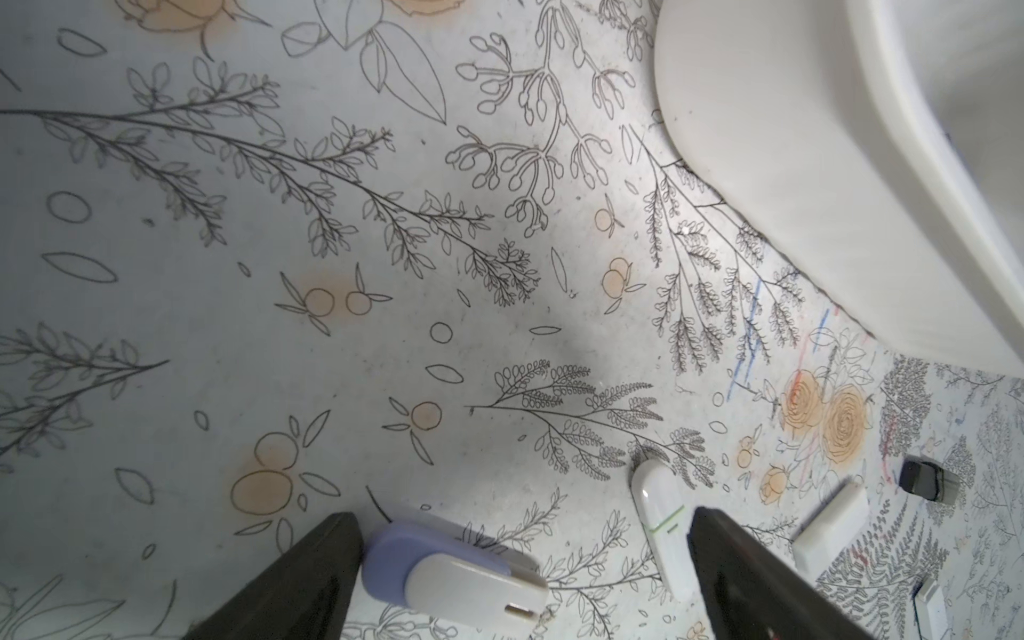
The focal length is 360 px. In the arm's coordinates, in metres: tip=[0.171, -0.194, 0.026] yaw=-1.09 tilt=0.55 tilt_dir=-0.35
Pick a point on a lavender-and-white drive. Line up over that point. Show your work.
Lavender-and-white drive: pixel (443, 575)
Where the gripper would land: (493, 488)
Gap right in the image ≈ -0.016 m
Gap up in the image ≈ -0.019 m
Image right, in the arm's axes = (cos(yaw), sin(yaw)) = (cos(-1.09), sin(-1.09)) = (0.462, -0.887)
Image up, in the arm's axes = (-sin(yaw), cos(yaw)) = (0.887, 0.462)
Move = gap right * image right + gap up * image up = -0.016 * (0.462, -0.887) + (-0.019) * (0.887, 0.462) = (-0.024, 0.005) m
Goal = tip + move = (0.171, -0.194) + (-0.024, 0.005) = (0.147, -0.189) m
Distance to move = sqrt((-0.024)^2 + 0.005^2) = 0.025 m
Lined up before the move (within 0.02 m)? 0.025 >= 0.02, so no
